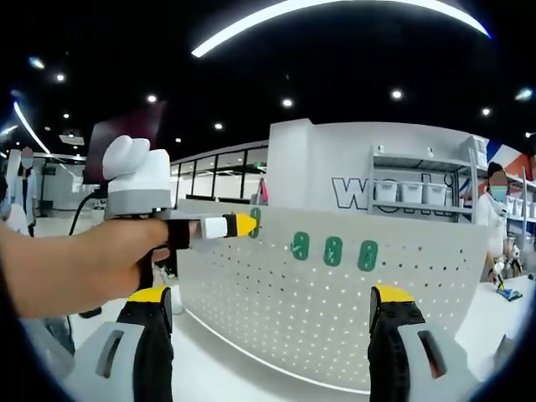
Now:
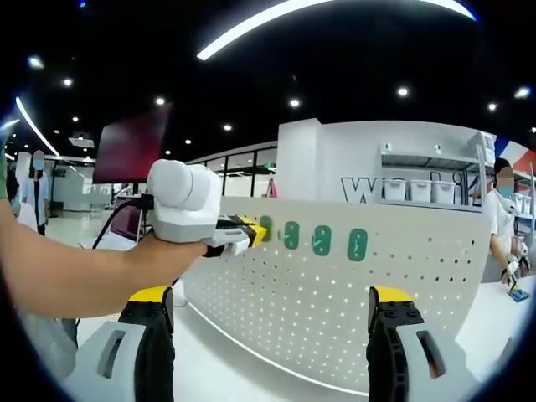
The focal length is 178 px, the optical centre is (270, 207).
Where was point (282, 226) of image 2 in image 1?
[291, 235]
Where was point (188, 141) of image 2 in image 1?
[178, 140]
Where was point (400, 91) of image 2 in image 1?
[395, 94]
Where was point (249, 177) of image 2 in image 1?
[239, 176]
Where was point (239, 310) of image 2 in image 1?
[243, 318]
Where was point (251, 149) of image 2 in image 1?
[242, 148]
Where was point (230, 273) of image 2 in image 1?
[232, 281]
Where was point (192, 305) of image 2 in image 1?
[190, 312]
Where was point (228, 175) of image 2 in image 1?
[217, 174]
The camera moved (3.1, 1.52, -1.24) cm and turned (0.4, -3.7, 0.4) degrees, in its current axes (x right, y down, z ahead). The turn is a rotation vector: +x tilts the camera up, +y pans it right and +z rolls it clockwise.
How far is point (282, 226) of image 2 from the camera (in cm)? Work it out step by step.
In image 1: (291, 235)
Lens distortion: small
Corrected for the turn = (291, 235) rotated by (-0.4, 3.7, -0.4) degrees = (303, 236)
Disparity in x = 303 - 282 = 21 px
Pixels from centre = 303 - 270 = 33 px
Depth = (focal length · move right - pixels from centre · move ahead) / disparity = (178 · 3.1 - 33 · (-1.24)) / 21 = (551.8 - (-40.92)) / 21 = 592.72 / 21 = 28.2 cm
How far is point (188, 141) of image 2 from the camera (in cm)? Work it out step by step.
In image 1: (178, 140)
Lens distortion: too large to triangulate
Depth by eye ≈ 468.4 cm
